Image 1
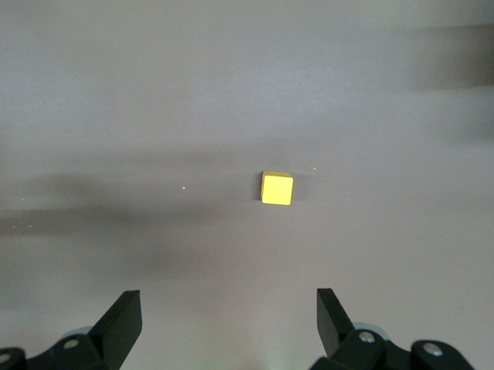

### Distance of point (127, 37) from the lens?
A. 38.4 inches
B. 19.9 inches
B

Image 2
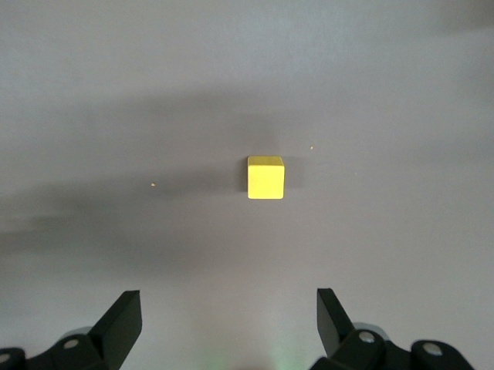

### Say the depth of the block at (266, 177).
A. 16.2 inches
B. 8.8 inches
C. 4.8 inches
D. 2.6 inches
A

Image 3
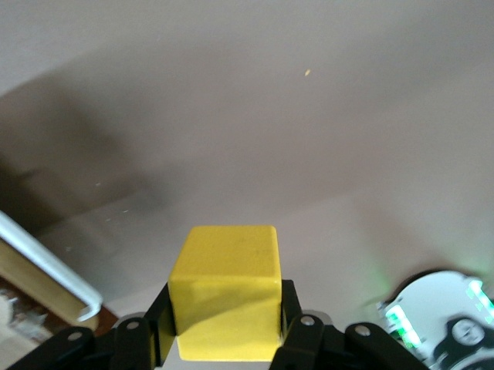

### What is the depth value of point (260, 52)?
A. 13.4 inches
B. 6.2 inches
A

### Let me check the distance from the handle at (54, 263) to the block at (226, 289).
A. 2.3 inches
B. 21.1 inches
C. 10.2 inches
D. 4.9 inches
C

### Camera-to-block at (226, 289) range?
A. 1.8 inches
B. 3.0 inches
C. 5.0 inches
C

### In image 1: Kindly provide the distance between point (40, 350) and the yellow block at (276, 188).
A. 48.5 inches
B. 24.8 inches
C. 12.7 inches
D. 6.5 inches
B

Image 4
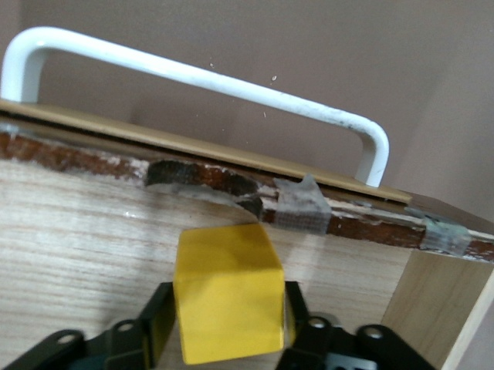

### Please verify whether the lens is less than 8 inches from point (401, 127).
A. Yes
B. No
B

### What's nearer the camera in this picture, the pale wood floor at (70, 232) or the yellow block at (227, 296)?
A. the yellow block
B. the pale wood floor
A

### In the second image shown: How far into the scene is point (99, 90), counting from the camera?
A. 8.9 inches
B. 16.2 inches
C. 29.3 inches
B

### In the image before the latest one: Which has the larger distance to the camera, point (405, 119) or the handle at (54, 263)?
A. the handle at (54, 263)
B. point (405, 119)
B

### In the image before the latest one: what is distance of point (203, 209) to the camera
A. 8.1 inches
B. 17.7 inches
B

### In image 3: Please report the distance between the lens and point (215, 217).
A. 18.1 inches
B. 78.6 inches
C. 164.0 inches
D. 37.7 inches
A

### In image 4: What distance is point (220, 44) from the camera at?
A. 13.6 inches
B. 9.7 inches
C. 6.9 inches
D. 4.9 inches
B

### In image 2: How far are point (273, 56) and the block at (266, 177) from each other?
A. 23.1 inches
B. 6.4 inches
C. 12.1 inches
B

